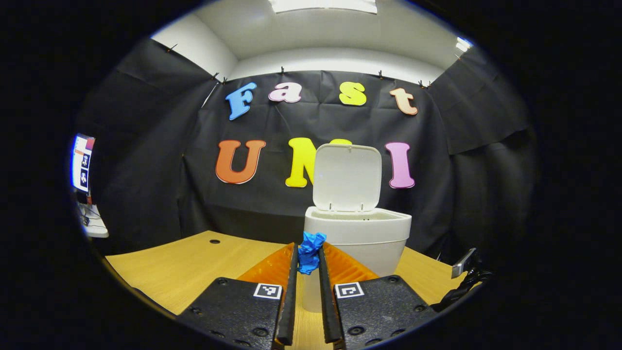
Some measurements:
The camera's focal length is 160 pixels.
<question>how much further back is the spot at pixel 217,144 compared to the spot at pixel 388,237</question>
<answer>Roughly 611 mm farther from the camera.</answer>
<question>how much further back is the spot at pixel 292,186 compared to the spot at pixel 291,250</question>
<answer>Roughly 640 mm farther from the camera.</answer>
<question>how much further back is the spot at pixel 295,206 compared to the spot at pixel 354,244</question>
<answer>Roughly 538 mm farther from the camera.</answer>
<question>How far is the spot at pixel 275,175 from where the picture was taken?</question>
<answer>It's about 778 mm away.</answer>
